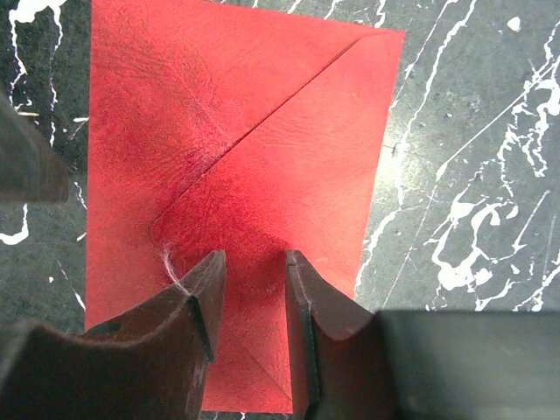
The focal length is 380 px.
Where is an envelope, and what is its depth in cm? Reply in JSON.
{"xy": [242, 92], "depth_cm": 13.8}
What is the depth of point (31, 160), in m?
0.109
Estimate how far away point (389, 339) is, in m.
0.039
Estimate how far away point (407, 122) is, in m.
0.149
